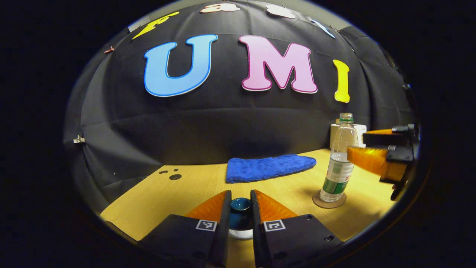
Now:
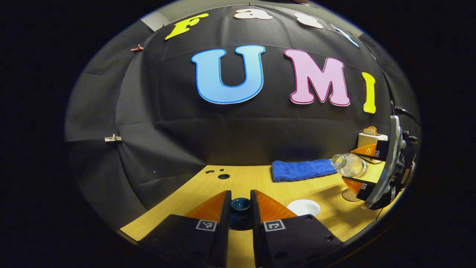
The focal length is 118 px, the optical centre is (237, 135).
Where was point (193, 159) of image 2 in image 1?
[148, 159]
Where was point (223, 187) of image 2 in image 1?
[171, 189]
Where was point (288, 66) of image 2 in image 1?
[242, 52]
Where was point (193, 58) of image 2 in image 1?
[146, 54]
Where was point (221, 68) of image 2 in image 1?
[168, 60]
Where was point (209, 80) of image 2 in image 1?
[156, 73]
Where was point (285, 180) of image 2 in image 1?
[240, 181]
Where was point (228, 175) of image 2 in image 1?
[180, 176]
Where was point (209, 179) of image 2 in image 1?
[160, 180]
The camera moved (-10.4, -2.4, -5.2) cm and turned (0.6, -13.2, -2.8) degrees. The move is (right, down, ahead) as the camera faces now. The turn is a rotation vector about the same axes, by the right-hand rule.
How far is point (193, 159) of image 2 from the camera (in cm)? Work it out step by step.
Match in image 1: (148, 159)
Lens distortion: too large to triangulate
Depth by eye ~ 62.5 cm
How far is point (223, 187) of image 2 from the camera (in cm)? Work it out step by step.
Match in image 1: (171, 189)
Lens distortion: too large to triangulate
Depth by eye ~ 40.7 cm
